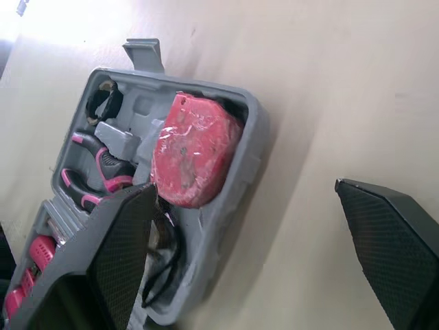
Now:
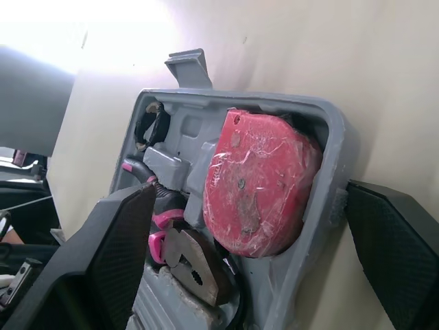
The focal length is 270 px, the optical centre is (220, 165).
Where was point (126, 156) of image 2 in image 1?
[76, 129]
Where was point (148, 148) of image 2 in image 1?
[100, 122]
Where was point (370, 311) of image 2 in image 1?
[266, 238]
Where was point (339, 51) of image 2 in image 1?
[263, 57]
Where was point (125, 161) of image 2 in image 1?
[74, 134]
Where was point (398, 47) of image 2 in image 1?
[299, 60]
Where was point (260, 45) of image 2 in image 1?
[207, 42]
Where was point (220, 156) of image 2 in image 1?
[167, 130]
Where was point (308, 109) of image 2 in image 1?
[235, 97]
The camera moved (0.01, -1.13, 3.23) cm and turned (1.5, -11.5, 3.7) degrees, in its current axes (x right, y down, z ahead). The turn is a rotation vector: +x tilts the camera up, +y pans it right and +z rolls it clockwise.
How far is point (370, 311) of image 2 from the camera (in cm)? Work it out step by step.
Same point in image 1: (266, 238)
Lens distortion: small
Without the rotation = (266, 238) rotated by (-1.5, 11.5, -3.7) degrees = (330, 245)
Parallax in y = 245 − 311 = -66 px
Pixels from centre = 245 − 165 = 80 px
Depth = (focal length × move down − pixels from centre × move ahead) ÷ parallax = (270 × (-1.13) − 80 × 3.23) ÷ (-66) = (-305.1 − 258.4) ÷ (-66) = -563.5 ÷ (-66) = 8.5 cm
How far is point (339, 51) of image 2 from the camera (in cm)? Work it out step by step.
Same point in image 1: (263, 57)
Lens distortion: small
Without the rotation = (263, 57) rotated by (-1.5, 11.5, -3.7) degrees = (313, 55)
Parallax in x = 313 − 339 = -26 px
Pixels from centre = 313 − 220 = 93 px
Depth = (focal length × move right − pixels from centre × move ahead) ÷ parallax = (270 × 0.01 − 93 × 3.23) ÷ (-26) = (2.7 − 300.39) ÷ (-26) = -297.69 ÷ (-26) = 11.4 cm
